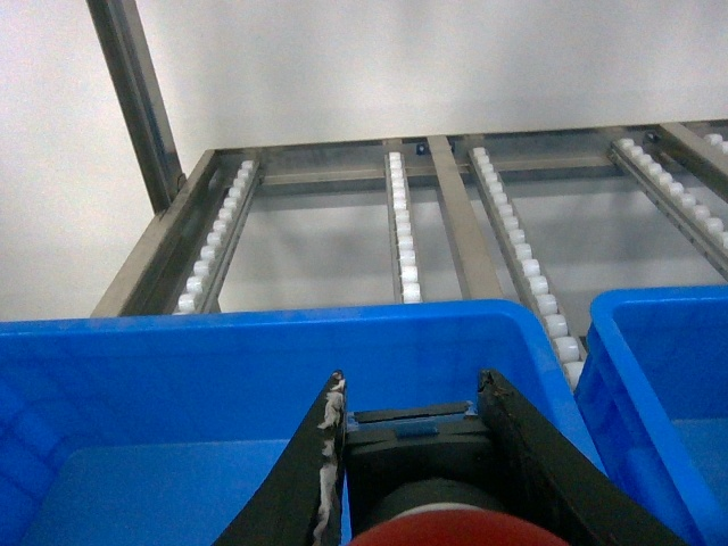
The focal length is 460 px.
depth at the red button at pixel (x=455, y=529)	6 centimetres
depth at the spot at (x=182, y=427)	41 centimetres
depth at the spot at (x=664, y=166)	90 centimetres
